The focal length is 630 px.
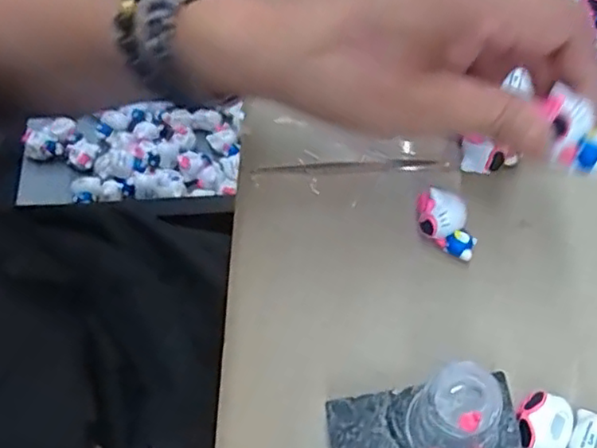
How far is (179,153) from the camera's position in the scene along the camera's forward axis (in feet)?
2.037

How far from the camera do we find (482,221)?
29.2cm

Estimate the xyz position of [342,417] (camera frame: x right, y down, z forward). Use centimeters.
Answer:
(1.8, 7.6, 24.2)

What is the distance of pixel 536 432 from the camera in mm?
229

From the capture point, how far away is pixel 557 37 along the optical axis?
0.207 m

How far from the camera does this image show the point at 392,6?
0.700ft

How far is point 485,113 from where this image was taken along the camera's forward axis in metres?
0.229

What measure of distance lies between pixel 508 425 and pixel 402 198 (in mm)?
120

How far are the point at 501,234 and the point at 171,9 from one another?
16.6 cm

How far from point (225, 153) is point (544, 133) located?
0.433 meters

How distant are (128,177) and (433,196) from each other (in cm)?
39.1

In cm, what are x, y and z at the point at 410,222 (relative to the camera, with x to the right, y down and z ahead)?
(5.4, -0.1, 29.6)

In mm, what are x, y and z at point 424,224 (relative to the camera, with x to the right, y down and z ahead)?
(57, 0, 278)

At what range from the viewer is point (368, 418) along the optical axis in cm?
24.1

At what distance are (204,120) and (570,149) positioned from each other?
45.7 cm

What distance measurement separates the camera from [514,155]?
0.974 feet

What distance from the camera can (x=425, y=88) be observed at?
0.227 meters
